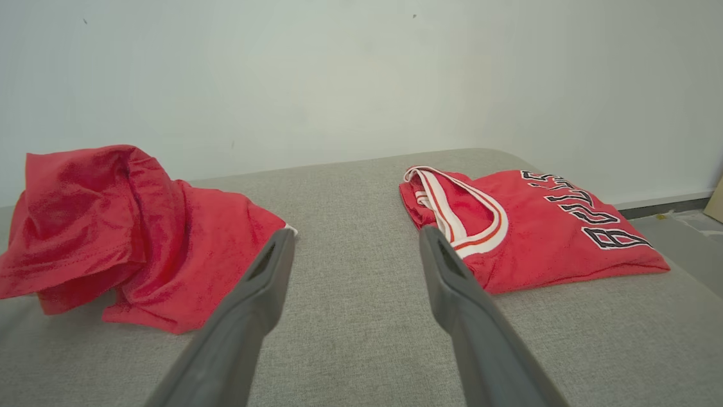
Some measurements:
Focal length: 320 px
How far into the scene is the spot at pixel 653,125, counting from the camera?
Depth: 71.7 cm.
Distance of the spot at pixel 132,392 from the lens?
About 19.1 cm.
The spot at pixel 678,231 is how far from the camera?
Depth: 77.2 cm.
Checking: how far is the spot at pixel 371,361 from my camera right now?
About 19.9 cm from the camera.
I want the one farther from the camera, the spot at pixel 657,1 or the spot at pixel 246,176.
The spot at pixel 657,1 is further away.
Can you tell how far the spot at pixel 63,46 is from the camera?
54.2 cm, roughly.
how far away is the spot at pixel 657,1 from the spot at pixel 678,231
Straight line: 56.6 cm.
